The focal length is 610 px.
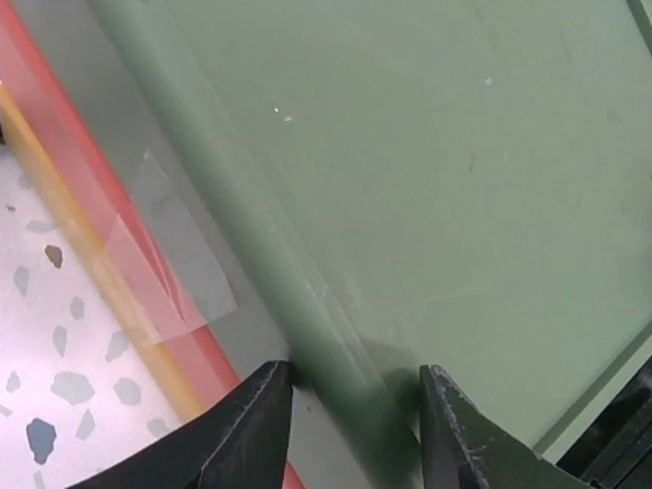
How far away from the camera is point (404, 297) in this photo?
150 millimetres

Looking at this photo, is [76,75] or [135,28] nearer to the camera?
[135,28]

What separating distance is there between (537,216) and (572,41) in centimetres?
6.3

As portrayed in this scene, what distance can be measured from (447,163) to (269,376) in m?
0.076

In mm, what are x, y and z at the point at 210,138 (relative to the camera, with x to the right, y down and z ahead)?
(-24, -22, 131)

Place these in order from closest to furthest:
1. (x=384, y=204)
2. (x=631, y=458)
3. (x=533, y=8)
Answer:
(x=384, y=204) → (x=533, y=8) → (x=631, y=458)

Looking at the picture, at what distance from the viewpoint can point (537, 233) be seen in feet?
0.568

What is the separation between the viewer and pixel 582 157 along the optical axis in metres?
0.186

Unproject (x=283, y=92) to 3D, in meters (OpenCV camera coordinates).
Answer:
(-0.010, -0.036, 0.145)

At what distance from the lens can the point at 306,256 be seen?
13.8 cm

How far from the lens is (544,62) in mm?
185

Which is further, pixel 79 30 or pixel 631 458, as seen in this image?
pixel 631 458

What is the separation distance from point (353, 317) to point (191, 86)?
62 mm

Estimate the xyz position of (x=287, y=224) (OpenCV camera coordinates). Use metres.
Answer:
(-0.008, -0.004, 0.138)

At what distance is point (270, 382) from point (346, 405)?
0.067 feet

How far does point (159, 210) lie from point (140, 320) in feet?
0.402

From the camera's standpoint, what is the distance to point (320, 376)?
0.135 m

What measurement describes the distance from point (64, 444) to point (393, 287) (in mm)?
233

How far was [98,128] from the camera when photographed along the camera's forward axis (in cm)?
17.6

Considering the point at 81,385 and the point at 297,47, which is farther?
the point at 81,385

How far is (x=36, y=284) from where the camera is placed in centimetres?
31.7

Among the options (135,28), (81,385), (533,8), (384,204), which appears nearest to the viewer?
(135,28)

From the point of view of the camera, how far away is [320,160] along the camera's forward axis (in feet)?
0.481
